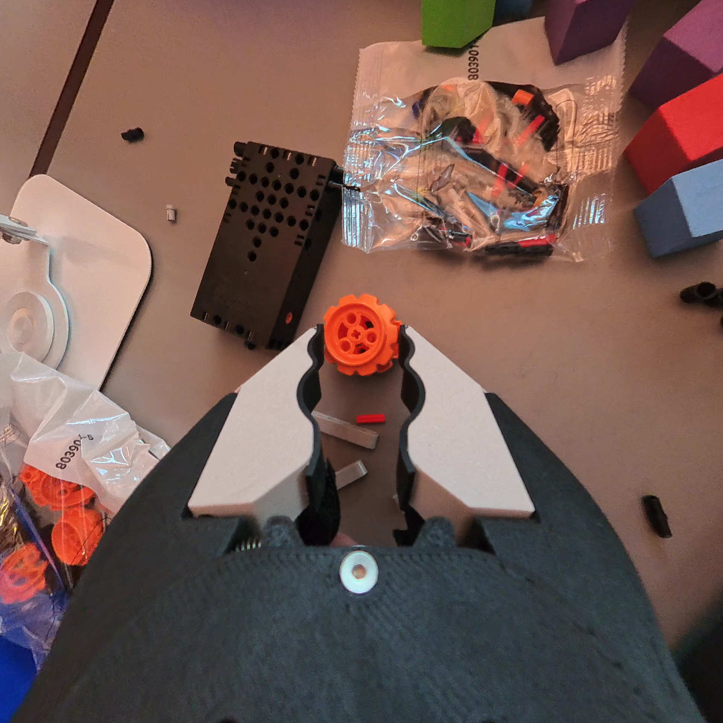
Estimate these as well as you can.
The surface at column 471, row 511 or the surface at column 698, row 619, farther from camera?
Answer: the surface at column 698, row 619
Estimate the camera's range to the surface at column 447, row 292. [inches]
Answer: 6.3in
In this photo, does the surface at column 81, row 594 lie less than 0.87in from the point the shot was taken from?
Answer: no
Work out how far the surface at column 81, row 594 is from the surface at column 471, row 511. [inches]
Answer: 2.7in
